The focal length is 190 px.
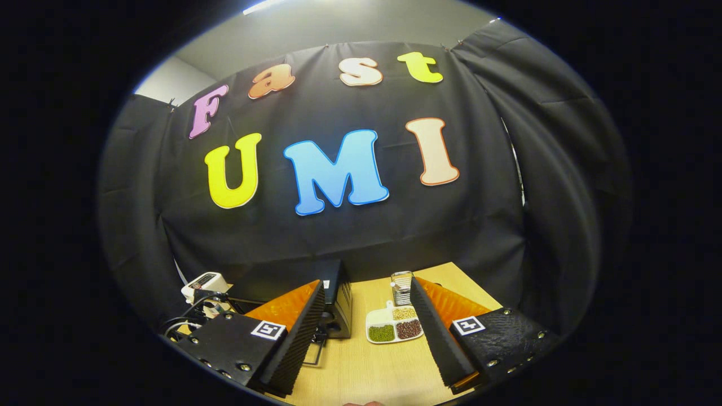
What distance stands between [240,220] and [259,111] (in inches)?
21.75

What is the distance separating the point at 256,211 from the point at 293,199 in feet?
0.568

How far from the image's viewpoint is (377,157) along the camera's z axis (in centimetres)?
67.0

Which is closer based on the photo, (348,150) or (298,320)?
(298,320)

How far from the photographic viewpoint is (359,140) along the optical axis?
65.7cm

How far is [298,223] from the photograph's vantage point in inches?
26.46

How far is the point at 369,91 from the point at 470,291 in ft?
3.265

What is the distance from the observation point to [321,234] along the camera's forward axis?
67.9 cm

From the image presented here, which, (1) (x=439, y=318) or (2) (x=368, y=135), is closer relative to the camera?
(1) (x=439, y=318)

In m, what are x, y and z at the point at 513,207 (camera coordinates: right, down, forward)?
(0.781, 0.003, 0.694)

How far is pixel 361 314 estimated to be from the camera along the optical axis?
0.484m

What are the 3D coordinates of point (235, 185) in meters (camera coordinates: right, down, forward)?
(-0.536, -0.106, 0.622)

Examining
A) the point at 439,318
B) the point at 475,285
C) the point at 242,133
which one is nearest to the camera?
the point at 439,318

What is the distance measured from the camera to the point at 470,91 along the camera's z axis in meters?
0.657

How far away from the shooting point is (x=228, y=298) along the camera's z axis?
1.152 ft

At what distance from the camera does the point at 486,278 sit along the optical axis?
0.709 m

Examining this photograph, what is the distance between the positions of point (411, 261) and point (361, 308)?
0.309 m

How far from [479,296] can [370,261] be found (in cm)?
44.6

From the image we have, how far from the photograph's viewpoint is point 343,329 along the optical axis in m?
0.358

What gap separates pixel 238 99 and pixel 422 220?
3.673ft

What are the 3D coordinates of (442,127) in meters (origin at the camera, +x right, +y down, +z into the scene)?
(0.357, -0.406, 0.678)

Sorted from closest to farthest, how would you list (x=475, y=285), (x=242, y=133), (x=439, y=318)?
(x=439, y=318) < (x=475, y=285) < (x=242, y=133)

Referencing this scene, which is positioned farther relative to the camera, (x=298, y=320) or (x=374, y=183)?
(x=374, y=183)
